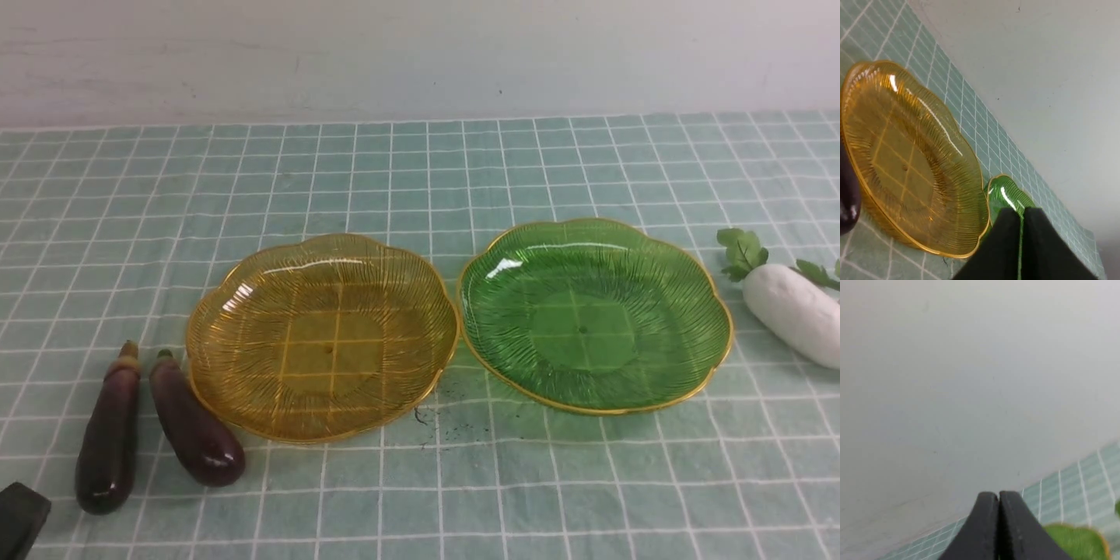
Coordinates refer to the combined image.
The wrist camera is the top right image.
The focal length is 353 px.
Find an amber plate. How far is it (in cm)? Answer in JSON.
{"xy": [912, 157], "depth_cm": 44.9}
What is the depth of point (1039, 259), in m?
0.083
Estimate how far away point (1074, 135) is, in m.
0.910
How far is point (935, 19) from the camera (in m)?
0.703
